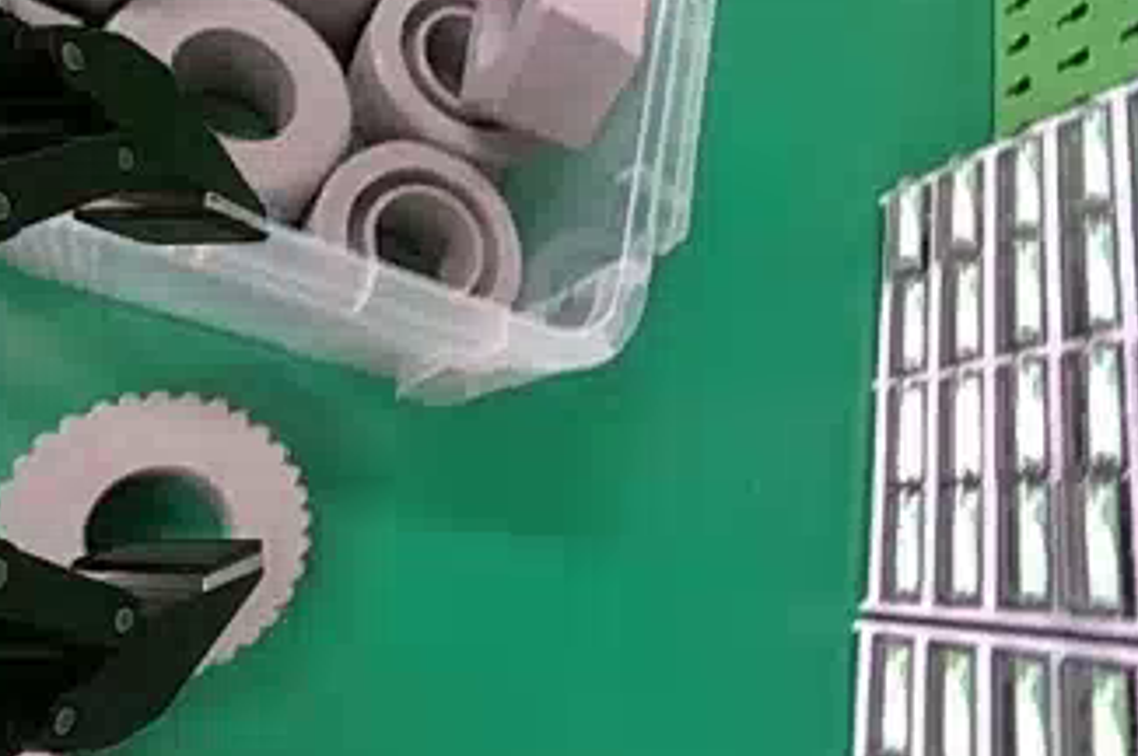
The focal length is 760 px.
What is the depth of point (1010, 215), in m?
0.506
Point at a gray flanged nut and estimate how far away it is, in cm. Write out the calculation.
Position in the image: (404, 194)
Edges: (335, 177), (518, 246)
Size in the image = √((518 − 335)² + (246 − 177)²) = 196 px
Real size ≈ 8.9 cm
Distance = focal length × real size / size in the image = 760 × 8.9 / 196 = 34.5 cm
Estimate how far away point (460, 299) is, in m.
0.256
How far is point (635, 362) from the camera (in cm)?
46.4
